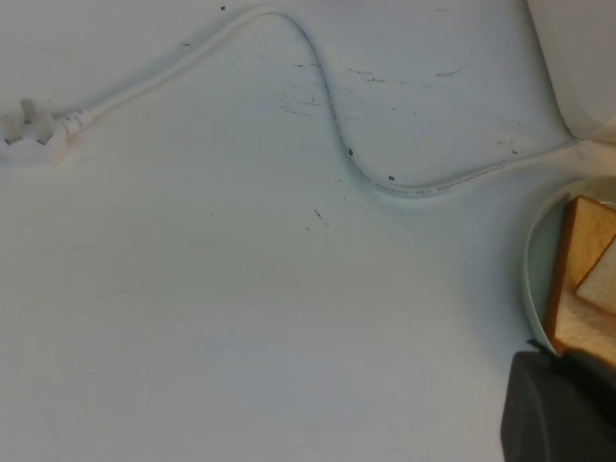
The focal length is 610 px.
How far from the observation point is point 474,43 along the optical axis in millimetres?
486

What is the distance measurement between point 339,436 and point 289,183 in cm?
15.6

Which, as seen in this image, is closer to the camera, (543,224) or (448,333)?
(448,333)

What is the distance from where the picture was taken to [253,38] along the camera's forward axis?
43.6 centimetres

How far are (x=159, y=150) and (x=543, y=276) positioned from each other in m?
0.253

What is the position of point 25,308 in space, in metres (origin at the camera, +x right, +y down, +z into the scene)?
(-0.143, 0.039, 0.310)

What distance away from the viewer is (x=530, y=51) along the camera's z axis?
496mm

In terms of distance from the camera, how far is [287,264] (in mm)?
354

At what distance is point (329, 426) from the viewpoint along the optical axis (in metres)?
0.313

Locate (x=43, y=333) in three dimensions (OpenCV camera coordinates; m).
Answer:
(-0.132, 0.052, 0.306)

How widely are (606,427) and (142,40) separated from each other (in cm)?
39.2

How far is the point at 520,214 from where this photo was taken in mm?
410

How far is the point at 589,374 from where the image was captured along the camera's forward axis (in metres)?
0.104

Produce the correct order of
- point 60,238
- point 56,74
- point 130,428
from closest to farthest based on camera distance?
point 130,428 < point 60,238 < point 56,74

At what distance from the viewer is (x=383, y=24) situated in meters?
0.473

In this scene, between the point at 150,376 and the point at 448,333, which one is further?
the point at 448,333

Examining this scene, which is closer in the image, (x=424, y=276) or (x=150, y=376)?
(x=150, y=376)

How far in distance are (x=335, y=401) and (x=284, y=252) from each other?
0.298 feet

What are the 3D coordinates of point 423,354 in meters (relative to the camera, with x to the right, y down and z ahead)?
(0.066, 0.071, 0.344)

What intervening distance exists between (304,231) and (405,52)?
0.183m

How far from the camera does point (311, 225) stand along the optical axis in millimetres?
370

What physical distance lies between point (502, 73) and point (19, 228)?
36.1 cm

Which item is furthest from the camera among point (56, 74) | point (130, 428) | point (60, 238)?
point (56, 74)
